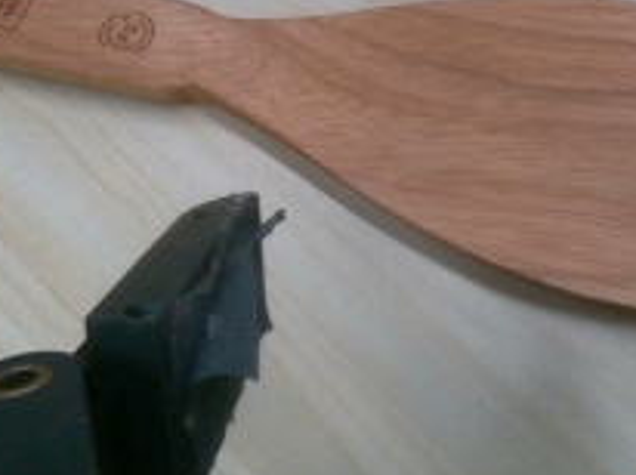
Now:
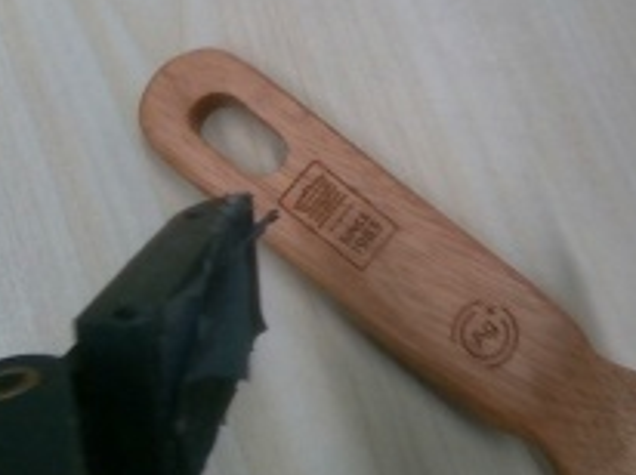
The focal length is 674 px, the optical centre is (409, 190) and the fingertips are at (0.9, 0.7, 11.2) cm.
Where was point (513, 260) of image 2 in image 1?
out of view
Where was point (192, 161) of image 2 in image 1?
out of view
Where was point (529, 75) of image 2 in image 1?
out of view
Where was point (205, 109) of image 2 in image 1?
out of view
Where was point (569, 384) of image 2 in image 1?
[204, 39]
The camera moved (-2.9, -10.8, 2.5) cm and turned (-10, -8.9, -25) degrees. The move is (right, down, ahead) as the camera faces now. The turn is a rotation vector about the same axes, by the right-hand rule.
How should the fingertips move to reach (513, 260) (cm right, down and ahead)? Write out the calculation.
Match in image 1: out of view, so can't triangulate
Depth by eye: about 13.7 cm
Right of the camera = (x - centre x) * depth / focal length = (513 - 409) * 13.7 / 674 = 2.1 cm
Down from the camera = (y - centre y) * depth / focal length = (260 - 190) * 13.7 / 674 = 1.4 cm
Offset = (right, down, depth) - fingertips = (2.1, 1.4, 13.7) - (0.9, 0.7, 11.2) = (1.2, 0.7, 2.5) cm
Between the fingers? no
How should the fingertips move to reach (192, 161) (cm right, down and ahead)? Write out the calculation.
Match in image 1: out of view, so can't triangulate
Depth by eye: about 13.1 cm
Right of the camera = (x - centre x) * depth / focal length = (192 - 409) * 13.1 / 674 = -4.2 cm
Down from the camera = (y - centre y) * depth / focal length = (161 - 190) * 13.1 / 674 = -0.6 cm
Offset = (right, down, depth) - fingertips = (-4.2, -0.6, 13.1) - (0.9, 0.7, 11.2) = (-5.1, -1.3, 1.9) cm
Between the fingers? no
